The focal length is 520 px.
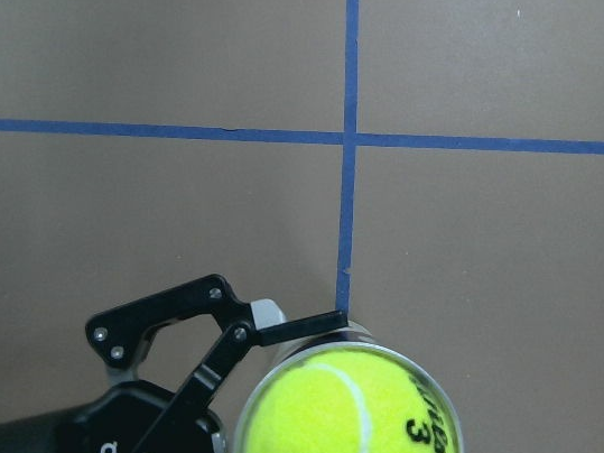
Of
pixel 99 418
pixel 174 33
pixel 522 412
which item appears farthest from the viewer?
pixel 174 33

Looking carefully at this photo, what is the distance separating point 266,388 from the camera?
8.08 inches

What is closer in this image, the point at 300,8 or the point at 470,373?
the point at 470,373

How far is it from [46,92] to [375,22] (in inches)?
10.98

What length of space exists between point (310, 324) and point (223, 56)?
0.900 feet

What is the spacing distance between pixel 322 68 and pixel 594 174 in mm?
227

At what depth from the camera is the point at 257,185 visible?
1.338 feet

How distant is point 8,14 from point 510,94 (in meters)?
0.43

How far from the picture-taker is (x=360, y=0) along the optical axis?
0.42 meters

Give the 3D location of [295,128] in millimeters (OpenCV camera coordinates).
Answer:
(-5, -79, 413)

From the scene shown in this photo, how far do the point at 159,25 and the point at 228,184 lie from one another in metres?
0.15

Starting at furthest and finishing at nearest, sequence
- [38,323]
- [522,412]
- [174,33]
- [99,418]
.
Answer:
1. [174,33]
2. [38,323]
3. [522,412]
4. [99,418]

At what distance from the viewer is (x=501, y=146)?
402 mm

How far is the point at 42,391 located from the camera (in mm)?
394

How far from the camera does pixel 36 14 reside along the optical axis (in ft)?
1.43

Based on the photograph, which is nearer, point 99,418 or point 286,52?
point 99,418

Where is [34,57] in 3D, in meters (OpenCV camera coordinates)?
(-0.226, -0.142, 0.432)

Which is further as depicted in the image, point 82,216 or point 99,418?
point 82,216

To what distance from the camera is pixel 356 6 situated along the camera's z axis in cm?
42.4

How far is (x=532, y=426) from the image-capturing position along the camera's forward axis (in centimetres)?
37.4

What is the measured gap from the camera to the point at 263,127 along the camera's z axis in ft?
1.36

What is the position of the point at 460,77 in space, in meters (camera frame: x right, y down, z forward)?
(0.126, -0.119, 0.412)

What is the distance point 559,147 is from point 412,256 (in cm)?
14.3
